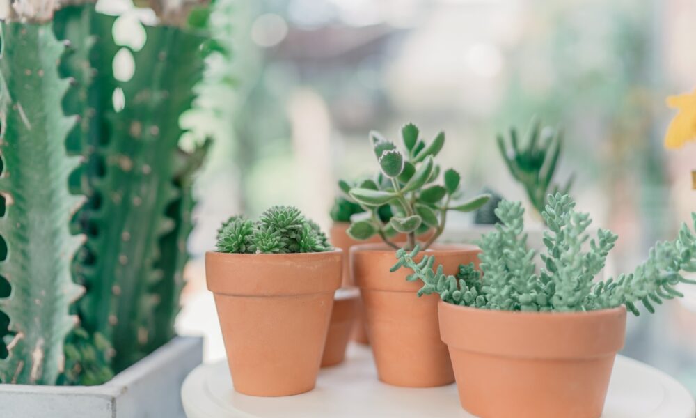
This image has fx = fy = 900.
the cactus at column 535, row 162 vs the potted succulent at column 372, row 262 nearer - The potted succulent
camera range to the green succulent plant at column 408, row 190 - 54.9 centimeters
depth to the clay pot rim at column 532, row 332 - 48.4 centimeters
the rosette succulent at column 271, row 234 range from camera - 55.0 centimeters
more distant: the terracotta pot at column 273, row 316 or pixel column 152, row 63 - Pixel column 152, row 63
Euclidean distance the clay pot rim at column 532, row 332 to the rosette succulent at column 271, row 234 - 16.8 centimeters
